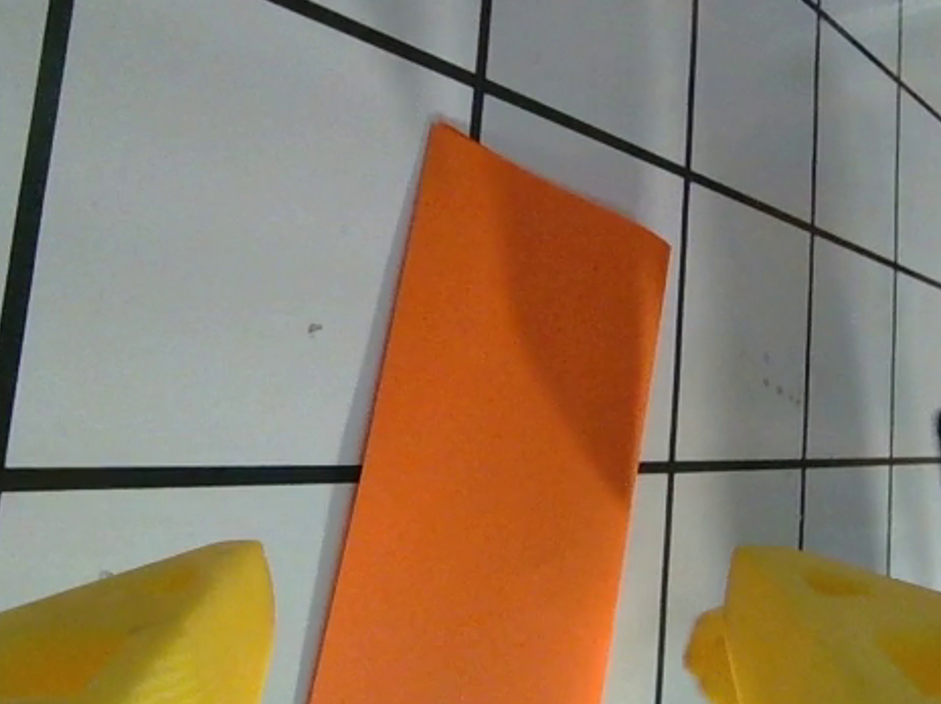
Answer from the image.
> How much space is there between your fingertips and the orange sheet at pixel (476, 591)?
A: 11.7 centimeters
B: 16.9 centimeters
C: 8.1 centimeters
A
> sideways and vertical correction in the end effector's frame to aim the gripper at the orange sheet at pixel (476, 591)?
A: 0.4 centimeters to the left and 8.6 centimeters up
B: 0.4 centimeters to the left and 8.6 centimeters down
B
